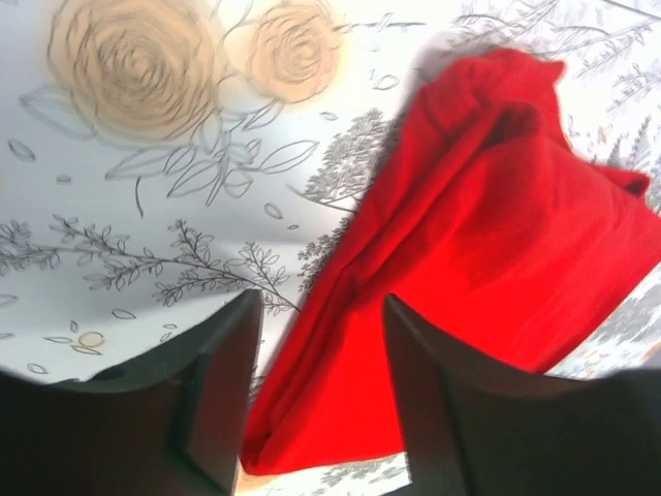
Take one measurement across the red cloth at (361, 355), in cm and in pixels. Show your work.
Physical size: about 20.1 cm
Edges: (246, 471), (569, 148)
Size in pixels = sqrt((569 - 246)^2 + (471 - 148)^2) = 457 px
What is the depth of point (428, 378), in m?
0.081
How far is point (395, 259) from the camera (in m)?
0.158
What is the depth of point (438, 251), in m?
0.155
